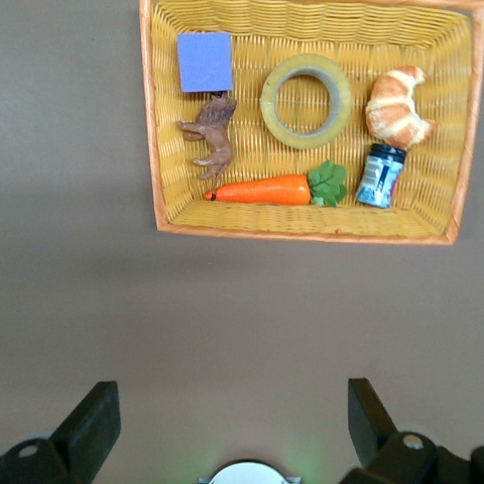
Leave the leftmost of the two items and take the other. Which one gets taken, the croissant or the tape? the croissant
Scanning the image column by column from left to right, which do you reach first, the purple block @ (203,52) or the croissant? the purple block
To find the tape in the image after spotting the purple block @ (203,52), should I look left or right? right
